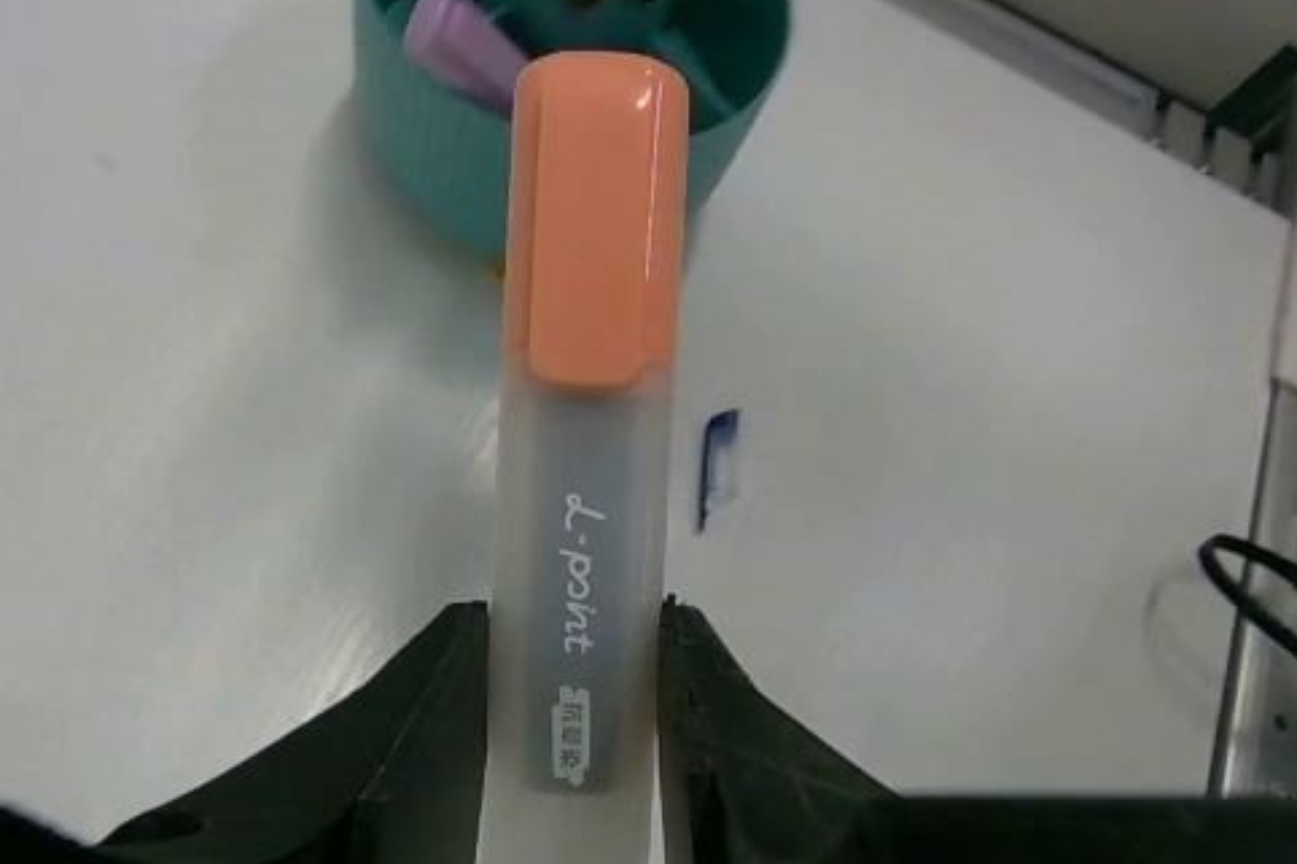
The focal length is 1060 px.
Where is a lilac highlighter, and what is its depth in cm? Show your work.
Position in the image: (456, 41)
Opposite edges: (441, 83), (492, 23)
Span in pixels = √((492 - 441)² + (83 - 23)²) = 79 px
Actual span ≈ 2.3 cm
Distance from the camera = focal length · actual span / span in pixels = 1060 · 2.3 / 79 = 30.9 cm
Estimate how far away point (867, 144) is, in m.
0.477
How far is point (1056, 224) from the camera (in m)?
0.489
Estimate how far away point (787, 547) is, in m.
0.399
